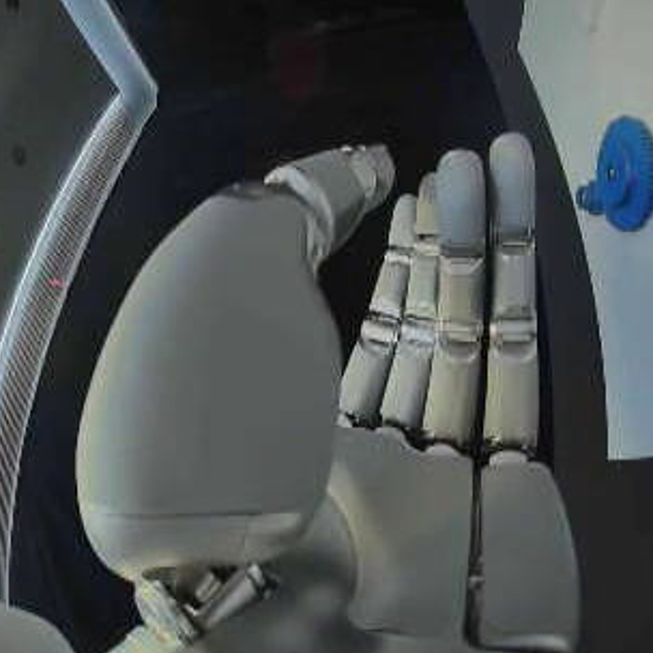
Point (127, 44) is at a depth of 1.101 m.
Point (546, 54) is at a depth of 0.193 m.
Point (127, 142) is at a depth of 1.251 m.
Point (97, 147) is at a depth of 1.116 m.
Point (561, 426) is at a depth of 0.254 m.
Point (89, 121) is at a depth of 1.064 m.
